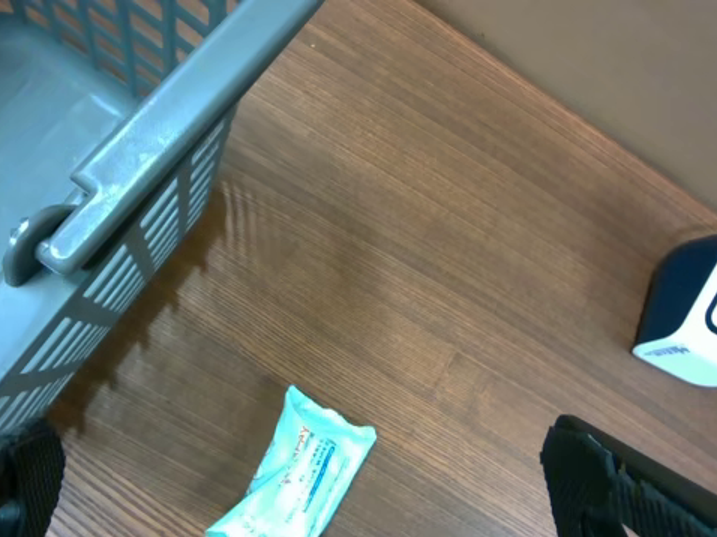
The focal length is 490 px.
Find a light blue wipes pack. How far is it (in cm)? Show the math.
Position in the image: (315, 455)
Endpoints: (260, 466), (335, 509)
Size in the image = sqrt((335 - 260)^2 + (509 - 466)^2) = 86 px
Real size: about 6.3 cm
Distance = focal length * real size / size in the image = 490 * 6.3 / 86 = 35.9 cm
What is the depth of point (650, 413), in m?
0.441
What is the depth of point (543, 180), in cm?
47.0
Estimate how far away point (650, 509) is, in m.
0.066
